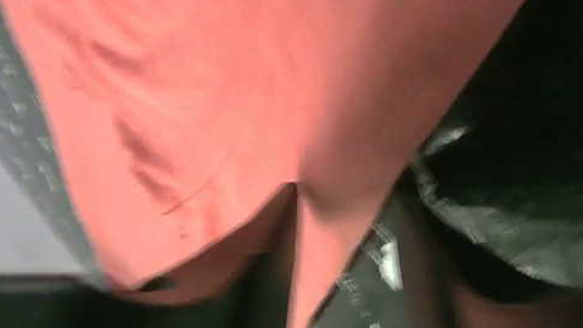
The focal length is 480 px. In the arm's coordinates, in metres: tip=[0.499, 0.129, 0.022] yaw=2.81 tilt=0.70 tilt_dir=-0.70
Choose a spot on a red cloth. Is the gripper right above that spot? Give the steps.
Red cloth: pixel (246, 15)
Going straight down, the gripper lands at: (355, 183)
Gap right in the picture ≈ -0.039 m
Gap up in the picture ≈ 0.048 m
Picture right, in the arm's axes = (cos(yaw), sin(yaw)) = (cos(2.81), sin(2.81)) = (-0.946, 0.326)
Picture up, in the arm's axes = (-sin(yaw), cos(yaw)) = (-0.326, -0.946)
Move = gap right · picture right + gap up · picture up = -0.039 · (-0.946, 0.326) + 0.048 · (-0.326, -0.946) = (0.021, -0.058) m
Goal = tip + move = (0.499, 0.129) + (0.021, -0.058) = (0.520, 0.071) m
Distance to move = √(0.021² + (-0.058)²) = 0.062 m
Lined up (within 0.02 m)? 0.062 ≥ 0.02, so no
